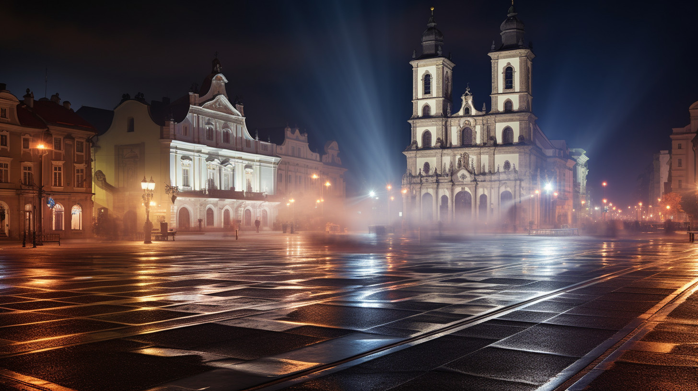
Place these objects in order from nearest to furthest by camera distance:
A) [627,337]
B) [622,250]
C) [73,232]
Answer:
[627,337], [622,250], [73,232]

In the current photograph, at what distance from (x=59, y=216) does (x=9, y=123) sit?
9470 millimetres

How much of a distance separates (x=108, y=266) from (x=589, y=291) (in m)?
15.6

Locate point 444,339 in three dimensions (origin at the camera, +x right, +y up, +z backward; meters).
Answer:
(1.32, -1.99, -8.62)

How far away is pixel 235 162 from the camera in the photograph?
77.4 meters

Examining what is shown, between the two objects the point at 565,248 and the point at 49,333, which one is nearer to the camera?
the point at 49,333

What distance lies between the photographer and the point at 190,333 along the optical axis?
904cm

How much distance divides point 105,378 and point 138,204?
65114mm

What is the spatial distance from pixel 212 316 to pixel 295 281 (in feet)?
19.1

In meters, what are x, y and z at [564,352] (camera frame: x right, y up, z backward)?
(2.69, -1.96, -7.77)

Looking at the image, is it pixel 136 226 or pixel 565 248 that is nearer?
pixel 565 248

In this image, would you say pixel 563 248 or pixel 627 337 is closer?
pixel 627 337

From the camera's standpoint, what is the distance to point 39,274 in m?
18.3

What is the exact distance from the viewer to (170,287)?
48.9 ft

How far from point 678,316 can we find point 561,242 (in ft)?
111

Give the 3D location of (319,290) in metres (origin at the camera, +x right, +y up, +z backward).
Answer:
(-0.67, -2.18, -14.34)

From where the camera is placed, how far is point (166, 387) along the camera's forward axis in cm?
620

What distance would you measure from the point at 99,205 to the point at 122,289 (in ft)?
199

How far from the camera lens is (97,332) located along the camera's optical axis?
29.5 feet

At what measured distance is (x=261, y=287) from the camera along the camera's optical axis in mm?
14766

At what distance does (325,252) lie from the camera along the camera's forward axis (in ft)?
98.4

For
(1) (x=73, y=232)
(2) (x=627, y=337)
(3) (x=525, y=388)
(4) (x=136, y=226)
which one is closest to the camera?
(3) (x=525, y=388)

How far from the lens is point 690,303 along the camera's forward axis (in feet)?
40.1
